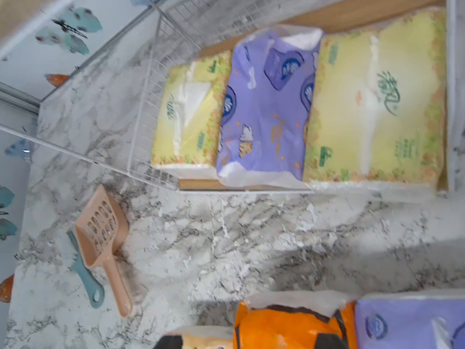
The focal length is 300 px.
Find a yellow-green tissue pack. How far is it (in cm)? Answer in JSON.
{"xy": [377, 118], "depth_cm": 21.5}
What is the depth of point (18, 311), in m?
0.56
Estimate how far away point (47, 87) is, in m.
0.73
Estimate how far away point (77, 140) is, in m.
0.58
